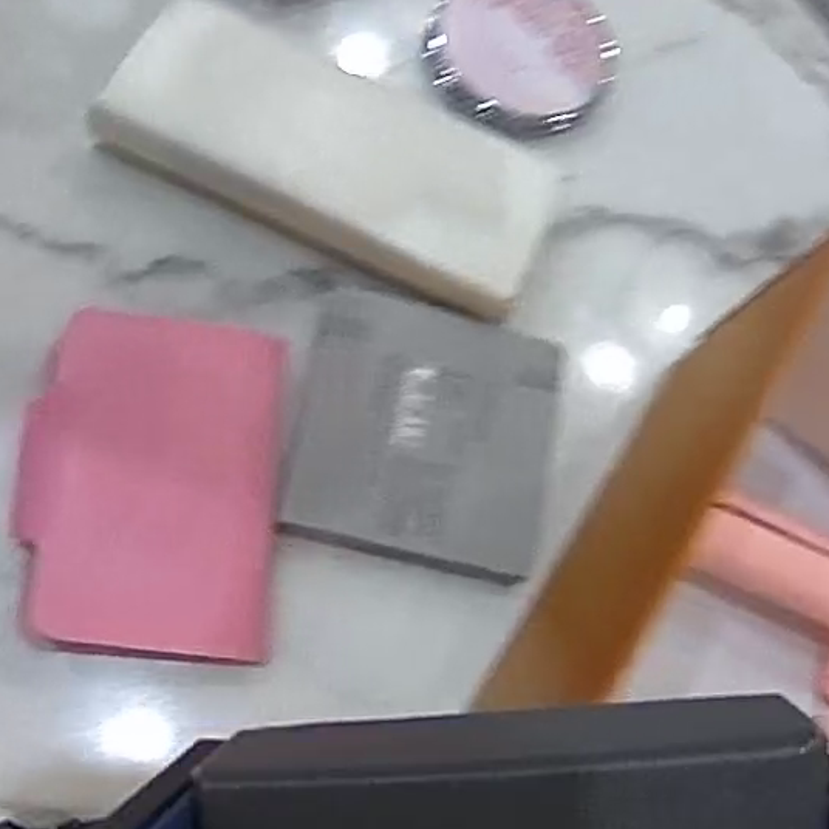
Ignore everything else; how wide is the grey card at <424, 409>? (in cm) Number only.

8.0

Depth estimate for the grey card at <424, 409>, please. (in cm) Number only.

36.6

